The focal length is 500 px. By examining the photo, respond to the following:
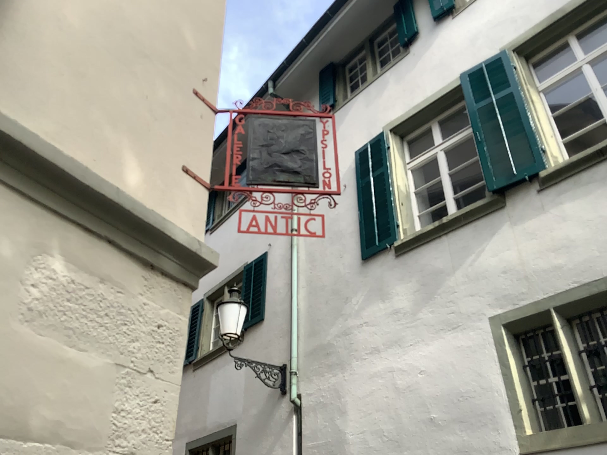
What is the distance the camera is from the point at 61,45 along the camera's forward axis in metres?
2.08

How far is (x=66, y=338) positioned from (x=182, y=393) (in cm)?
64

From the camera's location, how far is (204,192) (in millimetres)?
2615

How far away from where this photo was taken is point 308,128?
289 centimetres

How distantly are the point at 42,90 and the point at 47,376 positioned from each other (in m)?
1.07

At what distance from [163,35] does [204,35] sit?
1.31ft

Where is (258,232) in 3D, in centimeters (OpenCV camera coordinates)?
(-20, 2, 256)

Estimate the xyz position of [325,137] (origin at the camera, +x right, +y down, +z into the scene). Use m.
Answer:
(0.15, -0.51, 2.87)

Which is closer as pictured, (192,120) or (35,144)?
(35,144)

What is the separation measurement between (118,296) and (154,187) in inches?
22.3

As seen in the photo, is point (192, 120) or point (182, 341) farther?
point (192, 120)

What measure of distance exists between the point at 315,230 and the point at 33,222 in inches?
52.9

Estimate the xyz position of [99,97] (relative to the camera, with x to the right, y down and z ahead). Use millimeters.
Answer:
(-860, -565, 2178)

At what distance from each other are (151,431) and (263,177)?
1.37 metres

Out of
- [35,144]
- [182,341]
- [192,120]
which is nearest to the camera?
[35,144]

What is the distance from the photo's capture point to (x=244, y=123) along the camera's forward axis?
2.91m

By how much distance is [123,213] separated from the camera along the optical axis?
6.59 feet

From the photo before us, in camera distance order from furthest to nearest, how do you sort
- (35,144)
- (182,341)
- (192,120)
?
(192,120) → (182,341) → (35,144)

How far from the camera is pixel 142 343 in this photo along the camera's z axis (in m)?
1.97

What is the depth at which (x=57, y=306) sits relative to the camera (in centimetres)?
170

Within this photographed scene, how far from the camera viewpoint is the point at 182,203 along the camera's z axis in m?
2.43

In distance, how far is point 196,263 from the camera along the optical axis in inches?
92.0
